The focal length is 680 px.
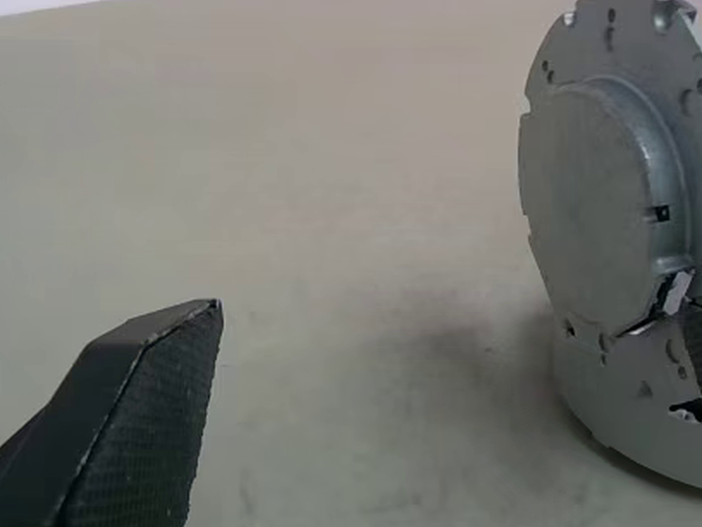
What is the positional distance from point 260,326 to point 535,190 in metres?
0.100

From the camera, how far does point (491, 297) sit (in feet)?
0.787

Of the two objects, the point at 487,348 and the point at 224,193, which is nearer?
the point at 487,348

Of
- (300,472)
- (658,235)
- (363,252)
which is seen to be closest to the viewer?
(658,235)

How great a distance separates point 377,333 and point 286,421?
46mm

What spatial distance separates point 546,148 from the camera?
16.7cm

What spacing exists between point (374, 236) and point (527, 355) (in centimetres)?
8.6

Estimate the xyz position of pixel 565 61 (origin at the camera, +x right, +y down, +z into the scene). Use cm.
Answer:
(5.3, -5.0, 16.4)

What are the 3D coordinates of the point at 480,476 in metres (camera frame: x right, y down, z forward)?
(0.034, 0.056, 0.176)

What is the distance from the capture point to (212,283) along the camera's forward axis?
24.5 cm

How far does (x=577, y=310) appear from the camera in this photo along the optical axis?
17.2 cm

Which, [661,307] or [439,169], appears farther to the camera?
[439,169]

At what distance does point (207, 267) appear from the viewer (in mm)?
254

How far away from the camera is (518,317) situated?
0.755 ft

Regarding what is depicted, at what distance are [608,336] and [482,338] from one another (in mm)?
62

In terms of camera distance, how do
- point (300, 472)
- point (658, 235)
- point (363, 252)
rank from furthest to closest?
point (363, 252) → point (300, 472) → point (658, 235)

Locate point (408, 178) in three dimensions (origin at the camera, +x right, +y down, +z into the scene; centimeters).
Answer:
(2.8, -4.0, 31.7)

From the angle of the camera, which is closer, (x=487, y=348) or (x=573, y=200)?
(x=573, y=200)

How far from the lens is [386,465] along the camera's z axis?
0.180 m

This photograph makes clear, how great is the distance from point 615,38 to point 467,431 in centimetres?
10.8

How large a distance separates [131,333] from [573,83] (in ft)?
0.386

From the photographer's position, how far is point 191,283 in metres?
0.245

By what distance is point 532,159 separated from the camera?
177 millimetres
